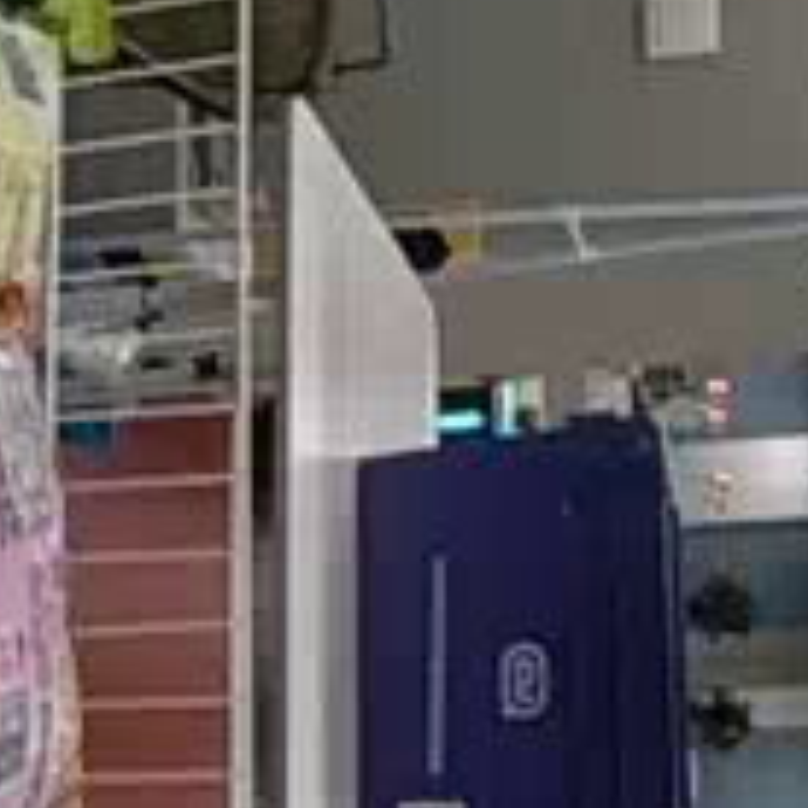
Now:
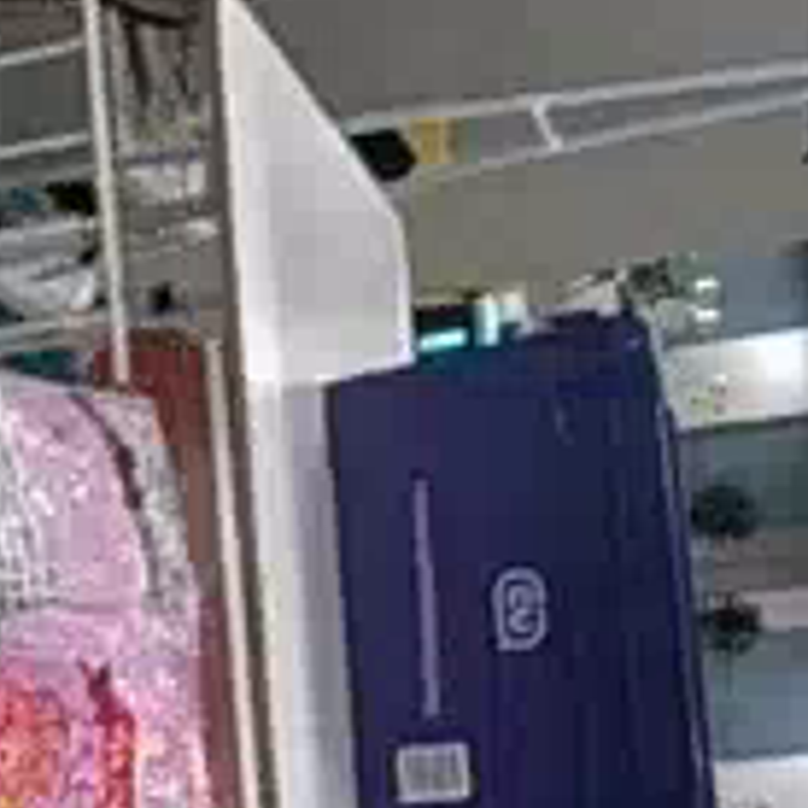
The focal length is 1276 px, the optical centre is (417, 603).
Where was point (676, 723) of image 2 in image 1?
[661, 800]
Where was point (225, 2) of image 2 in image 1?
[297, 109]
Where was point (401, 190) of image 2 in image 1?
[435, 280]
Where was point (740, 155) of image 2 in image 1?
[757, 272]
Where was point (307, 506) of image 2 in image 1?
[333, 571]
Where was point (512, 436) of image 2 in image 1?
[528, 521]
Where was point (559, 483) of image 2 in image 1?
[568, 567]
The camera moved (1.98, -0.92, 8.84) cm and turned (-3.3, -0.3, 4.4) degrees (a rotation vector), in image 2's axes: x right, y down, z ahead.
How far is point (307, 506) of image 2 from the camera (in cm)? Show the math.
Match in image 1: (333, 571)
Lens distortion: small
Corrected for the turn = (333, 571) rotated by (3.3, 0.3, -4.4) degrees = (334, 504)
Shift in x = 334 − 307 = 27 px
Pixels from centre = 334 − 417 = -83 px
Depth = (focal length × move right − pixels from centre × move ahead) / shift = (1276 × 1.98 − (-83) × 8.84) / 27 = (2526.48 − (-733.72)) / 27 = 3260.2 / 27 = 120.7 cm
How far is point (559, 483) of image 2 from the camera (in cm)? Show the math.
Match in image 1: (568, 567)
Lens distortion: small
Corrected for the turn = (568, 567) rotated by (3.3, 0.3, -4.4) degrees = (569, 481)
Shift in x = 569 − 559 = 10 px
Pixels from centre = 569 − 417 = 152 px
Depth = (focal length × move right − pixels from centre × move ahead) / shift = (1276 × 1.98 − 152 × 8.84) / 10 = (2526.48 − 1343.68) / 10 = 1182.8 / 10 = 118.3 cm
